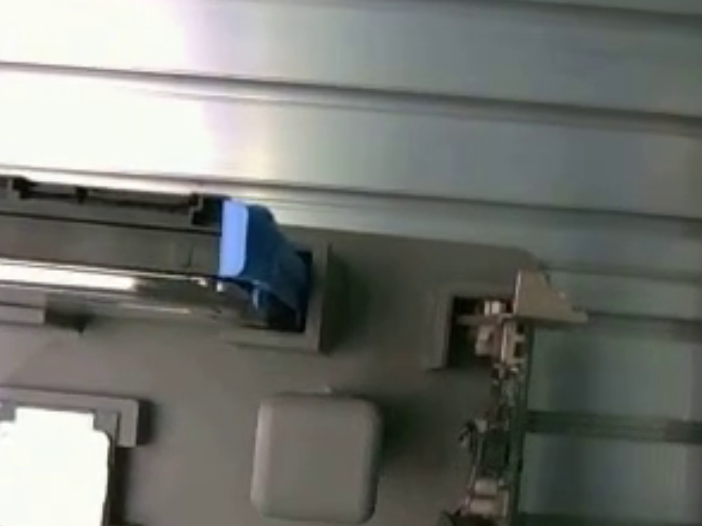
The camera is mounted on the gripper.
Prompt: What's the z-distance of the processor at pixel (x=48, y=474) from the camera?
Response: Around 34.1cm.

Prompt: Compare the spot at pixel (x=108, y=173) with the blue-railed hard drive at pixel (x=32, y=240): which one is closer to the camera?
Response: It looks like the blue-railed hard drive at pixel (x=32, y=240) is nearer.

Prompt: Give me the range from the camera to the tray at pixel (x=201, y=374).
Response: I'd say 35.8cm.

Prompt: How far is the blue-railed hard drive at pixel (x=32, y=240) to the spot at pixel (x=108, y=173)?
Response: Around 16.8cm, point to point.

